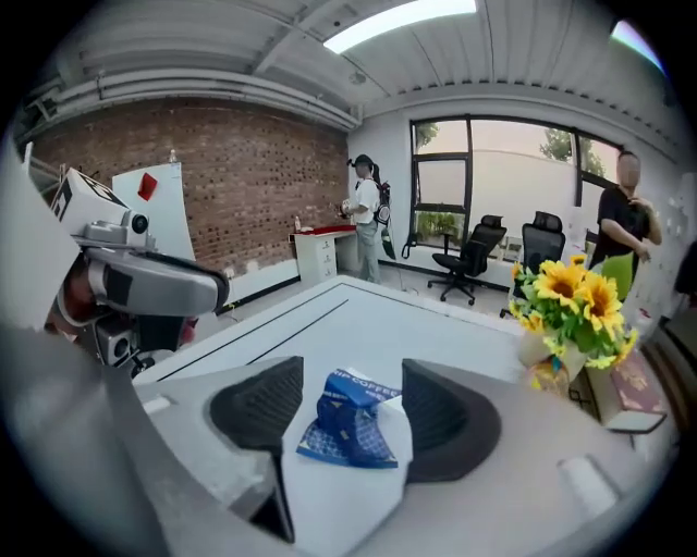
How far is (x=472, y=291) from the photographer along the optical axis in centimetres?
190.4

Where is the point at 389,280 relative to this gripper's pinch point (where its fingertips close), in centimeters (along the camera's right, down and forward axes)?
(57.8, -1.2, 228.2)

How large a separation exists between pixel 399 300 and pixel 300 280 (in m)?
2.306

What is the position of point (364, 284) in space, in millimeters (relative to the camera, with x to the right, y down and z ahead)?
(38, 20, 464)

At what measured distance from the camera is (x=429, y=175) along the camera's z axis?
2278 mm

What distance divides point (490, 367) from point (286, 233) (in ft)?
7.875

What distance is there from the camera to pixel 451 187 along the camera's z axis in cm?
215.3

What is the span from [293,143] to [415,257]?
2.564 meters

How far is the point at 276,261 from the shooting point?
2148 mm

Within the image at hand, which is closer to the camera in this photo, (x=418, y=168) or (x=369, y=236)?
(x=369, y=236)

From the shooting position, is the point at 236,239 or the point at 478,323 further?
the point at 236,239

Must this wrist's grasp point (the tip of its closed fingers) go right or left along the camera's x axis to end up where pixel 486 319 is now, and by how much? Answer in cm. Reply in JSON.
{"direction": "right", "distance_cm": 29.6}

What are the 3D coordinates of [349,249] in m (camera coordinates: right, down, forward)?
(-0.027, -0.450, 2.634)

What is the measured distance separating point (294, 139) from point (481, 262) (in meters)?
2.911

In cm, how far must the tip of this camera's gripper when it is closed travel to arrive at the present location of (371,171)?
192.4

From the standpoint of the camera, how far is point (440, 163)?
2.102 metres

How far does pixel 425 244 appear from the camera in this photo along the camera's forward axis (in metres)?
2.745

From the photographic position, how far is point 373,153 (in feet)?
8.053

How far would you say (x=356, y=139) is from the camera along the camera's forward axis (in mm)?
2489

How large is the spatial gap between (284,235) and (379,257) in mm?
1734

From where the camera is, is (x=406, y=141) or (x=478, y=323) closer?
(x=478, y=323)

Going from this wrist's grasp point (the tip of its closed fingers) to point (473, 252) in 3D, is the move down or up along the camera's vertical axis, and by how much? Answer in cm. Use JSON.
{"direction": "up", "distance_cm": 33.5}

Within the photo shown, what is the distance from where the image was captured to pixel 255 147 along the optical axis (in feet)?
4.922

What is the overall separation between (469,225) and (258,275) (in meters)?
3.172

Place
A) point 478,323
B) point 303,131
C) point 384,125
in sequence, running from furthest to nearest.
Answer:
point 384,125 > point 303,131 > point 478,323

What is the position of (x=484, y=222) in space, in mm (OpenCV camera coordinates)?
(1760, -727, 1762)

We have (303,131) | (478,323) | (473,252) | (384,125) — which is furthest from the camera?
(384,125)
